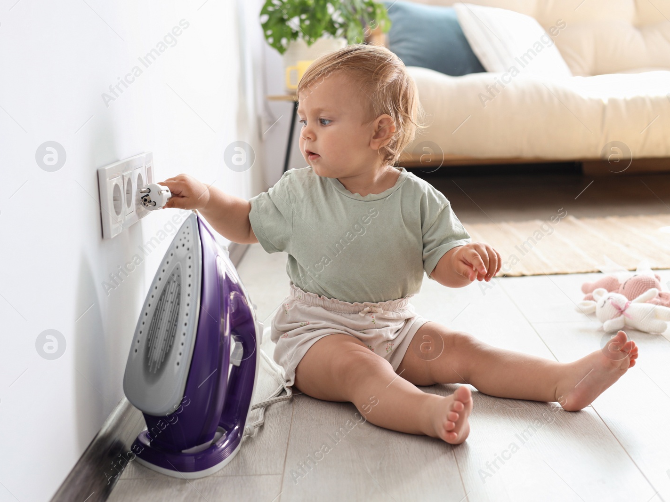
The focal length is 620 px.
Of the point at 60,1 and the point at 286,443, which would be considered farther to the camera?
the point at 286,443

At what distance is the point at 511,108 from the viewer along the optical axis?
2038 mm

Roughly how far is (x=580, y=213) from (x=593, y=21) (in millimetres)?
1097

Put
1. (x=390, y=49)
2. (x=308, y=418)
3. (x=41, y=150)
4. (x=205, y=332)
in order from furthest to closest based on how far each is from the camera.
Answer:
(x=390, y=49) > (x=308, y=418) > (x=205, y=332) > (x=41, y=150)

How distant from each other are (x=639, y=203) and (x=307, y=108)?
5.52 ft

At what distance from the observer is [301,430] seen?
811 millimetres

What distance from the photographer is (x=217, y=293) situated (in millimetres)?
707

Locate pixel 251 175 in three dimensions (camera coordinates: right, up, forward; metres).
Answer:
(-0.26, 0.24, 1.97)

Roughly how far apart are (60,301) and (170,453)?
234 mm

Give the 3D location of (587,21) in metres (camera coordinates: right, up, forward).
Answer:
(1.08, 0.98, 2.66)

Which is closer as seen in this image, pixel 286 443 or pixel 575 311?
pixel 286 443

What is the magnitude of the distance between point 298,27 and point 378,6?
30 centimetres

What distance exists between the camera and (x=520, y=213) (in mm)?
2083

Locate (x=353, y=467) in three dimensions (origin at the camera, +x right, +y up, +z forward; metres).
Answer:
(0.02, -0.25, 0.72)

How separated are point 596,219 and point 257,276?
3.62 feet

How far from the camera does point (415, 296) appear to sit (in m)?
1.34

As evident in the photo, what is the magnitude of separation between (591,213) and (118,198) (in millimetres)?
1697

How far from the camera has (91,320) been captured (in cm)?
67

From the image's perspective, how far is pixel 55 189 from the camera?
23.2 inches

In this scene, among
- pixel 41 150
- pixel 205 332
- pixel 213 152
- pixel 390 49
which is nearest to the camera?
pixel 41 150

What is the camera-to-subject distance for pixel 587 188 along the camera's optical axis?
2.47 metres

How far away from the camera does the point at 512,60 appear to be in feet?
7.44
